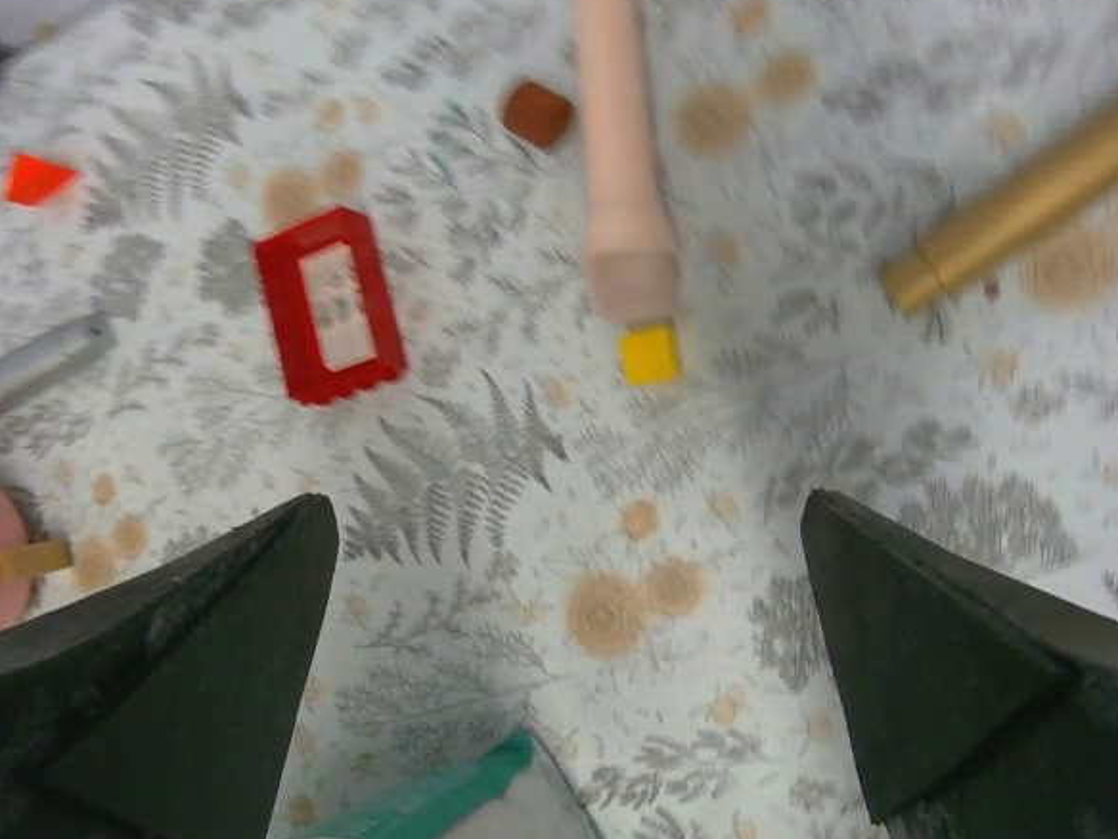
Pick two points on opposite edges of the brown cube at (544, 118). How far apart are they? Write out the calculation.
Real size ≈ 3.5 cm
Edge pixels: (507, 100), (567, 130)
Apparent size = √((567 − 507)² + (130 − 100)²) = 67 px
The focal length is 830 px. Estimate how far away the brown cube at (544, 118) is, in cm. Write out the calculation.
Distance = focal length × real size / apparent size = 830 × 3.5 / 67 = 43.4 cm
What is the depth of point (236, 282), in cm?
52.5
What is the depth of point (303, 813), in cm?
50.7
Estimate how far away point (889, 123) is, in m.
0.398
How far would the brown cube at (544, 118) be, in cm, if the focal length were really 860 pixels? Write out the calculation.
Distance = focal length × real size / apparent size = 860 × 3.5 / 67 = 44.9 cm
